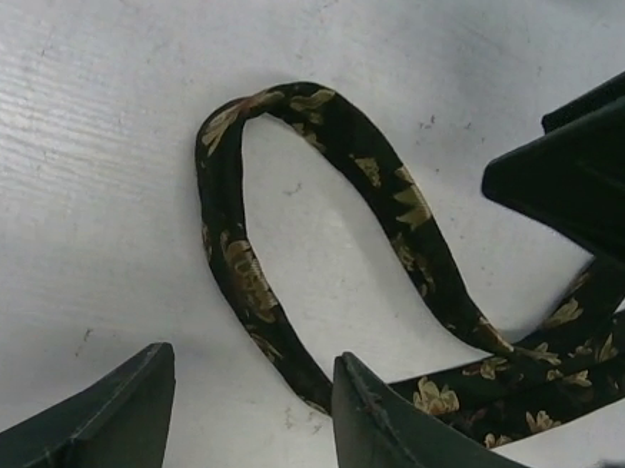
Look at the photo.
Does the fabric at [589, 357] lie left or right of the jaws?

Right

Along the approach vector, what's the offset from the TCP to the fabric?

Roughly 10.7 cm

